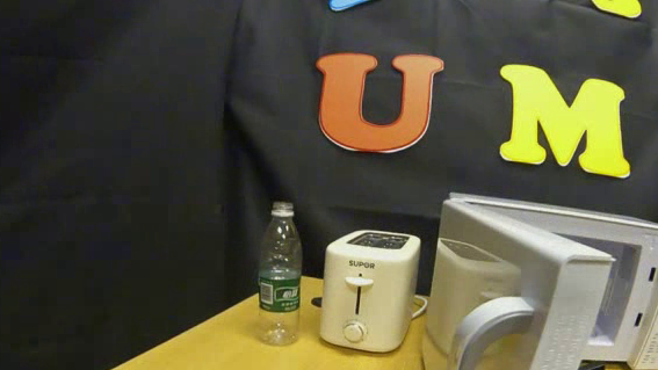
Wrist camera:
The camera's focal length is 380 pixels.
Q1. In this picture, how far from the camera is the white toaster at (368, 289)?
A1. 0.456 meters

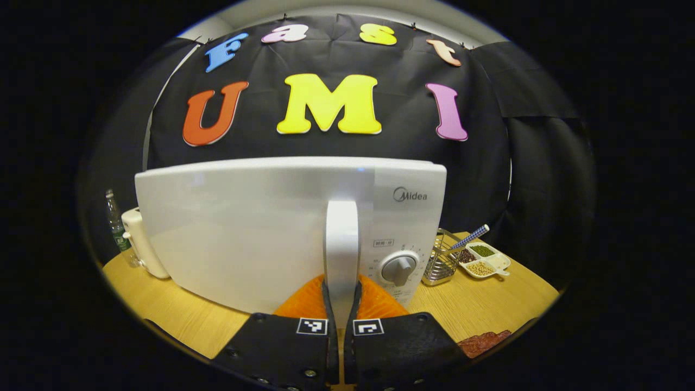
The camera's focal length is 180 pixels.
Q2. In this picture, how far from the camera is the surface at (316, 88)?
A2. 0.518 meters

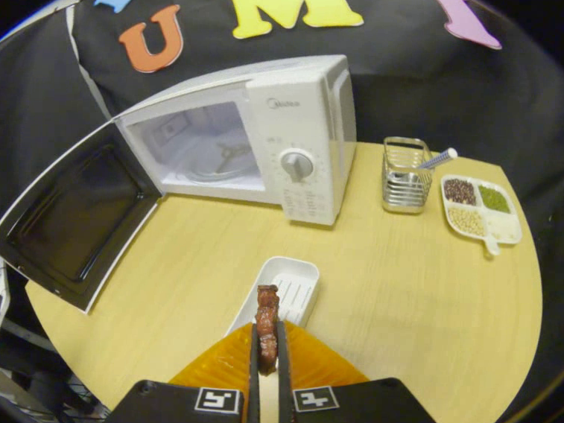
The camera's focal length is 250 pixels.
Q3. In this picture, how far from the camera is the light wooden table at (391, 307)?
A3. 0.252 meters

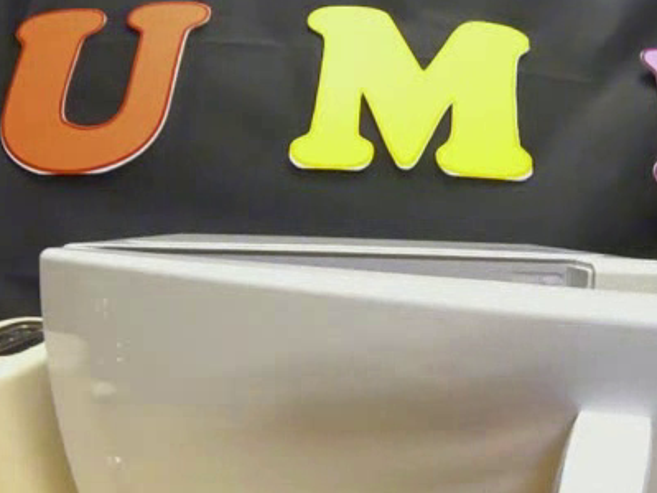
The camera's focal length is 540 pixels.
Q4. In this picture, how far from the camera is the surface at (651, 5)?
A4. 0.775 meters

